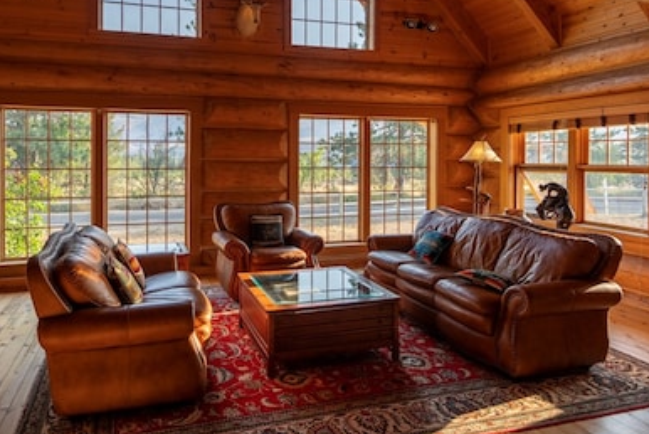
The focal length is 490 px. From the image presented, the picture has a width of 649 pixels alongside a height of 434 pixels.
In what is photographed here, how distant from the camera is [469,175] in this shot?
293 inches

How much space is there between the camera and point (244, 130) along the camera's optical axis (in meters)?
6.14

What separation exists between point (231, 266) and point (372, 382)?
86.6 inches

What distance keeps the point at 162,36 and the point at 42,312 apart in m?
4.12

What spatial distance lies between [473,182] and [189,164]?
4.17 meters

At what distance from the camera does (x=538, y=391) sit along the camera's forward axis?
3.25 m

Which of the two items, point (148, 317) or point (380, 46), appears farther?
point (380, 46)

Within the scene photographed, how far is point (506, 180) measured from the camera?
7.11 m

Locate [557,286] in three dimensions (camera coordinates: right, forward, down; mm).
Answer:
(1500, 3348, 436)

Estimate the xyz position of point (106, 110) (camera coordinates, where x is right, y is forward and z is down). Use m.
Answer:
(-2.58, 5.53, -1.27)

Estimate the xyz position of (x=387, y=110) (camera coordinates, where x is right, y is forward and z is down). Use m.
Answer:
(0.87, 6.85, -1.52)

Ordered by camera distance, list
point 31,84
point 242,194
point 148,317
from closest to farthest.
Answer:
point 148,317, point 31,84, point 242,194

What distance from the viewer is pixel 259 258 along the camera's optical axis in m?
4.90

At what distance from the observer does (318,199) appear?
22.2ft

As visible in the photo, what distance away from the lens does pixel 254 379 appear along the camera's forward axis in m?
3.28

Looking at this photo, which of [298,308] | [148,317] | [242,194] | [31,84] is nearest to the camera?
[148,317]

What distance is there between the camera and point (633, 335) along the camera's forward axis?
438 centimetres

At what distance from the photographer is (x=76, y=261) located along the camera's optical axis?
268cm

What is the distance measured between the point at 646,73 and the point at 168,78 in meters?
5.14

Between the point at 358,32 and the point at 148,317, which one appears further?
the point at 358,32

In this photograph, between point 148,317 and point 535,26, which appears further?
point 535,26

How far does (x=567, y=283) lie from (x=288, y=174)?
12.6 feet

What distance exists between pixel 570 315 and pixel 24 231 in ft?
18.2
